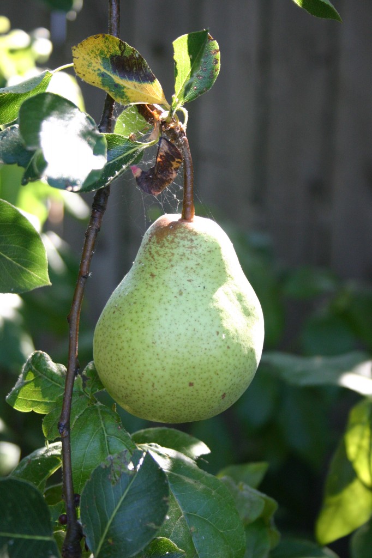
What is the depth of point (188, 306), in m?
0.641
